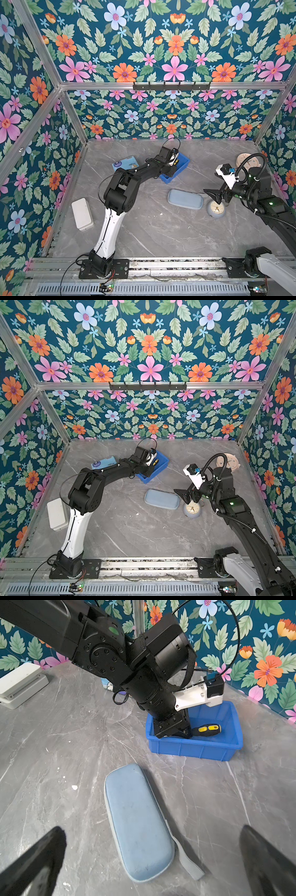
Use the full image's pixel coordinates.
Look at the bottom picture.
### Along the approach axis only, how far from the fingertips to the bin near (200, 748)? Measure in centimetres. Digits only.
25.9

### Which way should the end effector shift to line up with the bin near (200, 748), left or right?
right

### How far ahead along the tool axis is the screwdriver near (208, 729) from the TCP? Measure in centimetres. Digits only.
28.8

